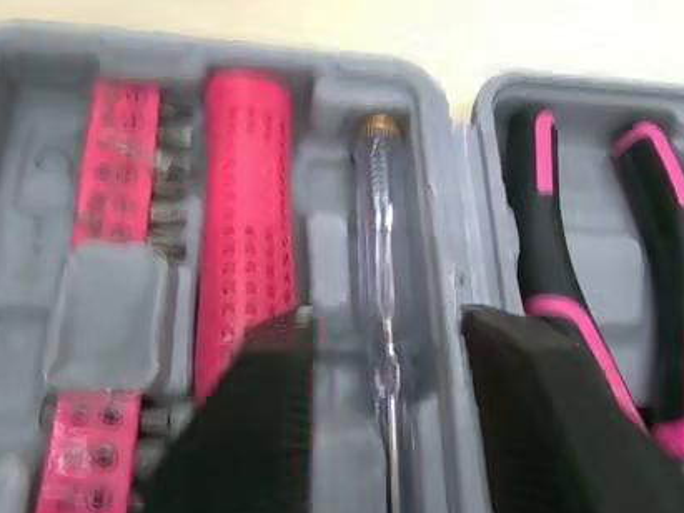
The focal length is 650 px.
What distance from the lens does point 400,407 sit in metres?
0.138

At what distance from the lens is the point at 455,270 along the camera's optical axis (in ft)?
0.479

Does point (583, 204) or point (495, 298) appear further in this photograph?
point (583, 204)

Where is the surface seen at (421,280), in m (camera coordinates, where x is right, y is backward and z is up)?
(0.018, -0.148, -0.006)

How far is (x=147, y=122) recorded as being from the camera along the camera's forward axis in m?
0.157

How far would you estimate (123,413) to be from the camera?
0.126 metres

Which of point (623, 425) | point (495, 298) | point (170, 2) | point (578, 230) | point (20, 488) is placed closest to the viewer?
point (623, 425)

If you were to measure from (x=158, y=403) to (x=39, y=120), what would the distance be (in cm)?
8.4

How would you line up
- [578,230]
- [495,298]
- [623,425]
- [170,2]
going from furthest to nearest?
[170,2]
[578,230]
[495,298]
[623,425]

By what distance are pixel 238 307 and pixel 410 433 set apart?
1.75 inches

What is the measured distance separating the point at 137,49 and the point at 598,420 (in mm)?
139

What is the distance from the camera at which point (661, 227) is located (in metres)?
0.169

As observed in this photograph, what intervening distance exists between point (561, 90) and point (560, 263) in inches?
2.15

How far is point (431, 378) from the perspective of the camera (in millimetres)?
138

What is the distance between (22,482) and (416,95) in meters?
0.124

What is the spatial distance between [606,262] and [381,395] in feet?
0.240

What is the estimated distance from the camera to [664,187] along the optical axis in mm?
170

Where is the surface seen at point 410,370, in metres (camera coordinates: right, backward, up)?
(0.015, -0.142, -0.025)

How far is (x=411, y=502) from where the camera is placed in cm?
12.9

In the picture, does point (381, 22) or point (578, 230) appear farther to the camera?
point (381, 22)

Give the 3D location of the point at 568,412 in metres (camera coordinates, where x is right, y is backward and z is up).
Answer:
(0.023, -0.066, -0.016)

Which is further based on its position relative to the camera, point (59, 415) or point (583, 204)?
point (583, 204)

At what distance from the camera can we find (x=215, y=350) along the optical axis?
0.133 meters
